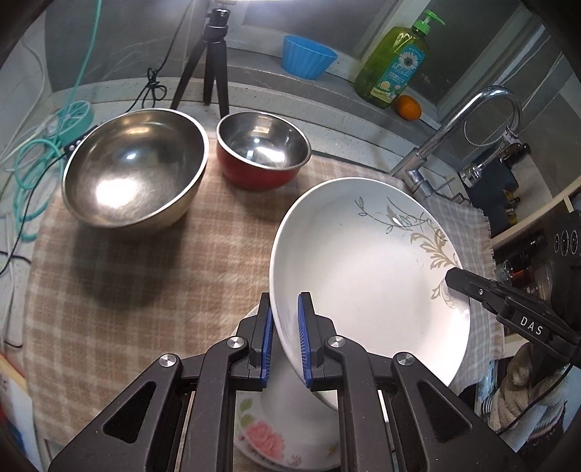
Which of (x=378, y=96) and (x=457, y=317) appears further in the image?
(x=378, y=96)

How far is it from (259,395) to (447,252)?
20.8 cm

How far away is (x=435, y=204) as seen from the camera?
41.3cm

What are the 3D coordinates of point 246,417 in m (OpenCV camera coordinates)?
(-0.032, 0.140, 0.134)

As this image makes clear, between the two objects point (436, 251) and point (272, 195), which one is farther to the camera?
point (272, 195)

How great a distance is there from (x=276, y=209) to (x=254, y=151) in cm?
8.1

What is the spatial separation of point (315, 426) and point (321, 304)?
0.142 metres

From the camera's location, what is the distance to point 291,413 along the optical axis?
15.8 centimetres

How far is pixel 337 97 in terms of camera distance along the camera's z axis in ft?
1.230

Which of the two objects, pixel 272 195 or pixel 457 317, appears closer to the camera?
pixel 457 317

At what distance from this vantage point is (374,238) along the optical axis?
0.178m

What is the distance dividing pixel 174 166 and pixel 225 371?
0.196 m

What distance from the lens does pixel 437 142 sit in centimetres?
29.4

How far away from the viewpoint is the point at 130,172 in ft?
0.595

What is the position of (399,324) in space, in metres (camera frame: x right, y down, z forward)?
(0.091, 0.067, 0.155)

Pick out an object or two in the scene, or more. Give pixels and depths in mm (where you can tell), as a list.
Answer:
- tap [450,126]: 259 mm
- large steel bowl [134,167]: 183 mm
- pink-flowered plate [269,436]
- red steel-lined bowl [263,149]: 267 mm
- orange [409,107]: 405 mm
- blue cup [307,56]: 294 mm

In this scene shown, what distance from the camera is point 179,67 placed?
278 millimetres

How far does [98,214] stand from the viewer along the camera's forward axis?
0.156 meters
